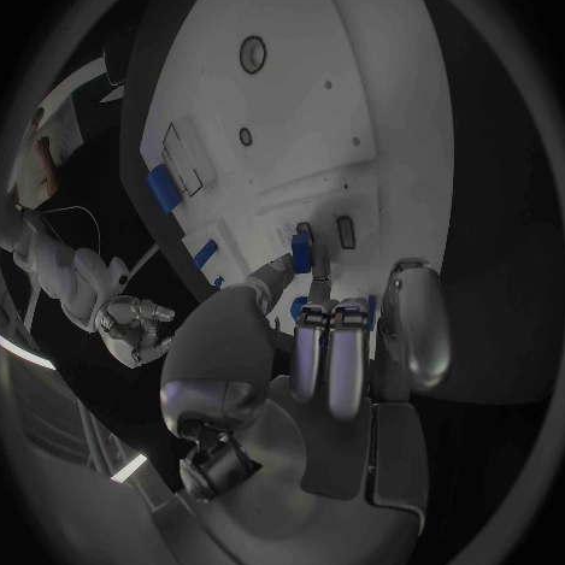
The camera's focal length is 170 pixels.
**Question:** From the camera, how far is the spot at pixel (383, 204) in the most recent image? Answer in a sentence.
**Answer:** It's 9.4 cm away.

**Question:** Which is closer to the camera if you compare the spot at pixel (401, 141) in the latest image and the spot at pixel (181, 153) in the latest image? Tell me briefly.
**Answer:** The spot at pixel (401, 141) in the latest image.

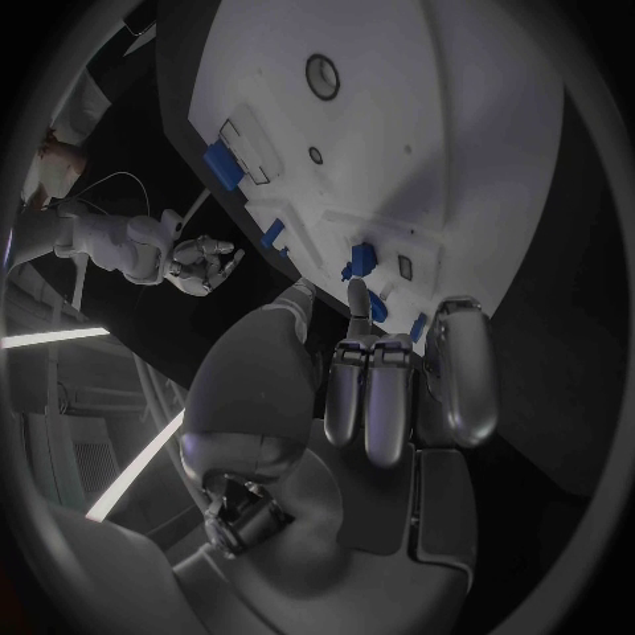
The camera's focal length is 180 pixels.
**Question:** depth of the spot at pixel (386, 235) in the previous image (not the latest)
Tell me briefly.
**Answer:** About 10.6 cm from the camera.

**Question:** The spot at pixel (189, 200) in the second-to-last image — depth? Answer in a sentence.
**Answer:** I'd estimate 21.2 cm.

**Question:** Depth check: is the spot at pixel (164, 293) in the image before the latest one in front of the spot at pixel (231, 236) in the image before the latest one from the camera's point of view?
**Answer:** no

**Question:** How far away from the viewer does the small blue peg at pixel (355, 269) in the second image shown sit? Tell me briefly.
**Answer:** Roughly 15.5 cm from the viewpoint.

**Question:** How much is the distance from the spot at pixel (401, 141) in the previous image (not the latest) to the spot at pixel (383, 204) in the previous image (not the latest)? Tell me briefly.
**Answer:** About 3.7 cm apart.

